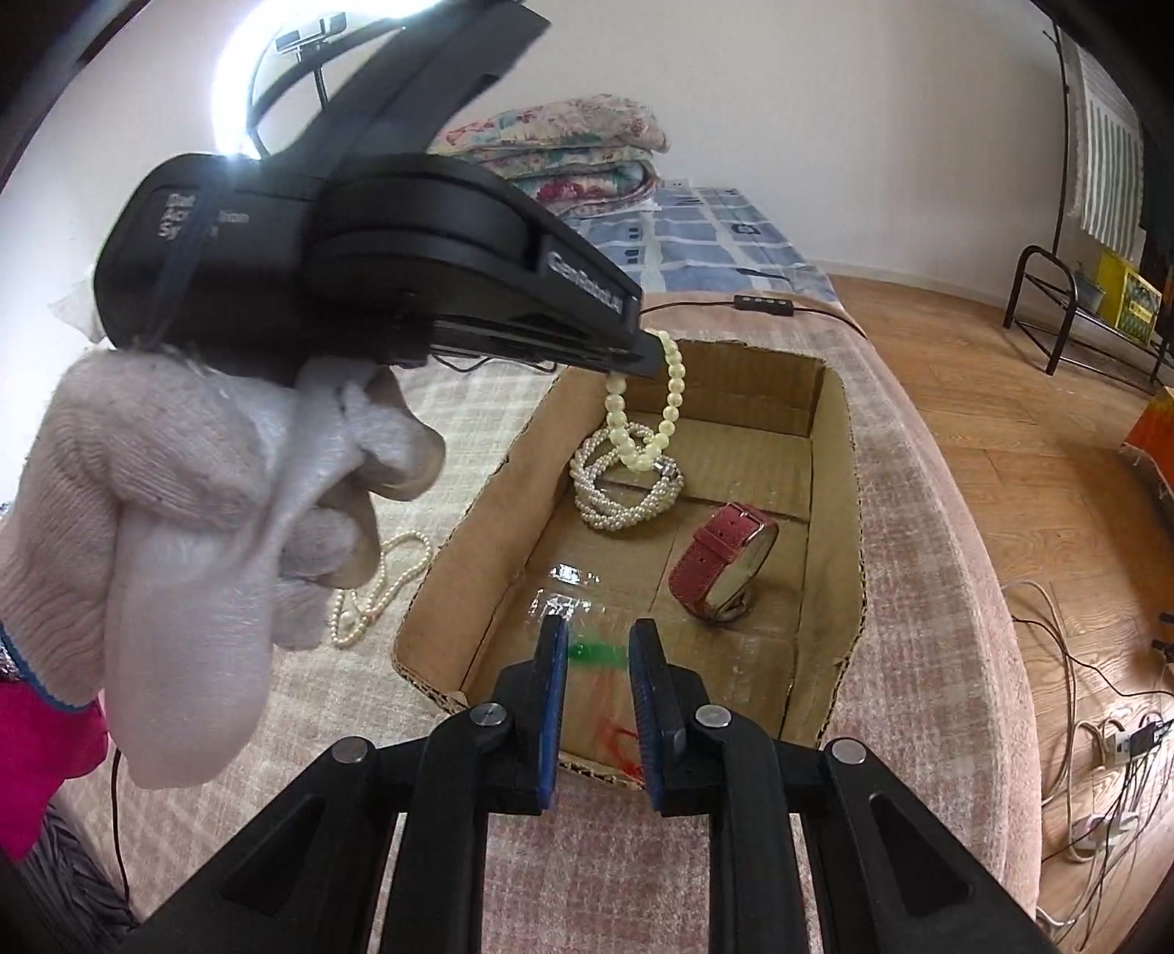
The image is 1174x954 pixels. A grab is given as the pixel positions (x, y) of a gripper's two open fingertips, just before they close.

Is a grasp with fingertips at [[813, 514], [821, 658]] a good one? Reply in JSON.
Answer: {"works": false, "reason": "misses"}

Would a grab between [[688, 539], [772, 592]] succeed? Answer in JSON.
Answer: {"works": true}

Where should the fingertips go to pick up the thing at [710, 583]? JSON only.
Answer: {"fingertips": [[652, 616], [784, 525]]}

